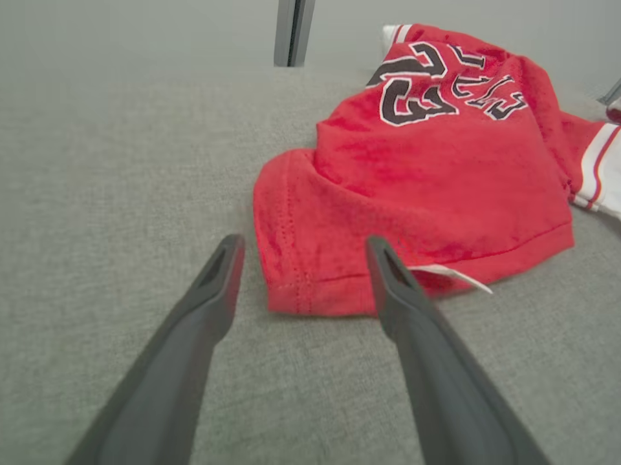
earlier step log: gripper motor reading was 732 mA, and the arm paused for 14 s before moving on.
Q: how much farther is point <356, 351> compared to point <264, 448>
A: About 24 millimeters
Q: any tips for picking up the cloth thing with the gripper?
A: pinch a fold or edge of the fabric and lift slowly so it doesn't slip or bunch up.
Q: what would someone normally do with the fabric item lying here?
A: wear it as clothing
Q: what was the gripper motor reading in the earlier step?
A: the gripper motor reading was 732 mA.
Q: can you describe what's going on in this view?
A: a red garment with dark, white-edged lettering or numbers is lying loosely on a plain grey-green surface. two dark gripper fingers reach in from the bottom of the view, with the fabric just beyond them. there's also some white striped trim toward the right edge.
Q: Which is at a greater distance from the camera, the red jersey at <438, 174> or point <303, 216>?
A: The red jersey at <438, 174>
